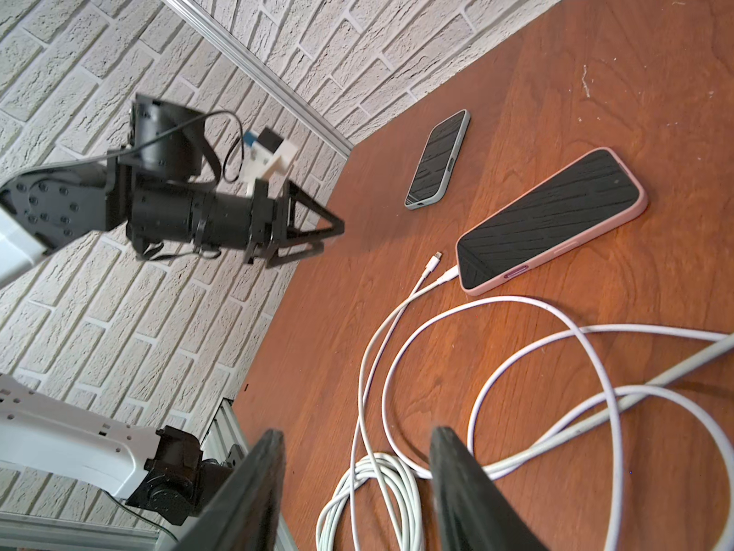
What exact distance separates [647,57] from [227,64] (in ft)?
2.639

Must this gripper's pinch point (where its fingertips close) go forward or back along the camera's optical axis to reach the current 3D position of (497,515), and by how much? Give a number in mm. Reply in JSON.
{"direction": "back", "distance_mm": 39}

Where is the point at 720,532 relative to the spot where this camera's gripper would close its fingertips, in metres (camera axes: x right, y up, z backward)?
(0.158, -0.057, -0.046)

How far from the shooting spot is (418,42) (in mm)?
587

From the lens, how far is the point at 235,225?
1.060ft

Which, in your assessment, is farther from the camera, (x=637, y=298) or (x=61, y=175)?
(x=61, y=175)

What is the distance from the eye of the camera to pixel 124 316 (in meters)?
0.643

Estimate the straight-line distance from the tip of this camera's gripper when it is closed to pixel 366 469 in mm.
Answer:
236

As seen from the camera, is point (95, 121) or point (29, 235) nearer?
point (29, 235)

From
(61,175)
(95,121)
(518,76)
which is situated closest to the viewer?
(61,175)

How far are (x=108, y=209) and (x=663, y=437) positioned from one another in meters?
0.427

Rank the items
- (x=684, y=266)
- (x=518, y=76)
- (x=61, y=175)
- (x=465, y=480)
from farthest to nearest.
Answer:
(x=518, y=76) > (x=61, y=175) > (x=684, y=266) > (x=465, y=480)

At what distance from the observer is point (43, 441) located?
1.095 ft

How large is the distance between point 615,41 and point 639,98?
9.6cm

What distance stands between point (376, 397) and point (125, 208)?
0.310 meters

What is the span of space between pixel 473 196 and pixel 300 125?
628 millimetres

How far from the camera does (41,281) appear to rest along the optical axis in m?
0.573

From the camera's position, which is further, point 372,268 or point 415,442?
point 372,268

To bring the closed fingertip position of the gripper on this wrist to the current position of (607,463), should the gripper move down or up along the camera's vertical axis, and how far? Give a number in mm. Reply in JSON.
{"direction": "down", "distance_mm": 50}

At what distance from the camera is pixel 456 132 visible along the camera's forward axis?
45.8 centimetres

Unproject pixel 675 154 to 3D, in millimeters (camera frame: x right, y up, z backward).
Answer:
(223, 82, -227)

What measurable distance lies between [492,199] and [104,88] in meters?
0.779

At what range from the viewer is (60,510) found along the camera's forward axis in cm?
59.7

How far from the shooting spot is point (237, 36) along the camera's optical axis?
743 millimetres

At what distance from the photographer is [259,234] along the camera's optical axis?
1.044 ft

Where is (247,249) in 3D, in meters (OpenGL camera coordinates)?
(-0.130, 0.027, -0.333)

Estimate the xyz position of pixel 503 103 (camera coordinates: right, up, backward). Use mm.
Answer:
(185, 218, -419)
